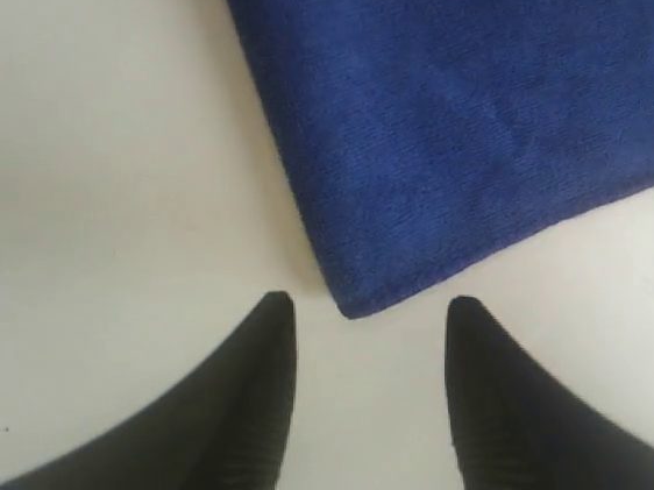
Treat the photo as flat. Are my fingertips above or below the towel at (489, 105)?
Below.
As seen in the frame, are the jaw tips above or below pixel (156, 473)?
Above.
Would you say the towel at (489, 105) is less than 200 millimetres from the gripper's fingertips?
Yes.
